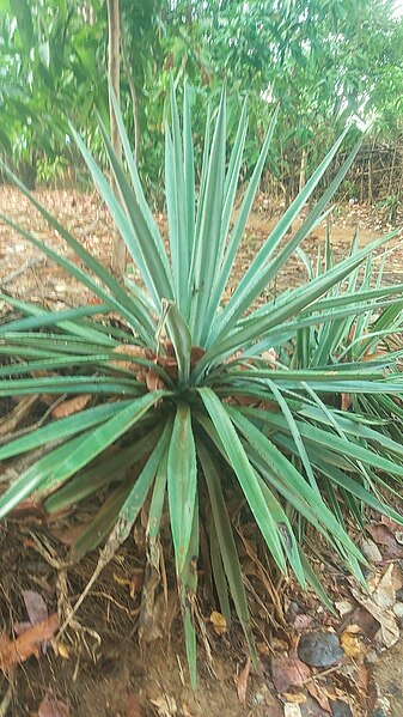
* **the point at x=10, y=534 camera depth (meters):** 1.26
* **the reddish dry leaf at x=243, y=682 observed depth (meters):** 1.27
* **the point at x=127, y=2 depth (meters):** 1.69
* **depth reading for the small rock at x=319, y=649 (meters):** 1.35
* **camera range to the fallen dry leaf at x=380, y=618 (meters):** 1.44
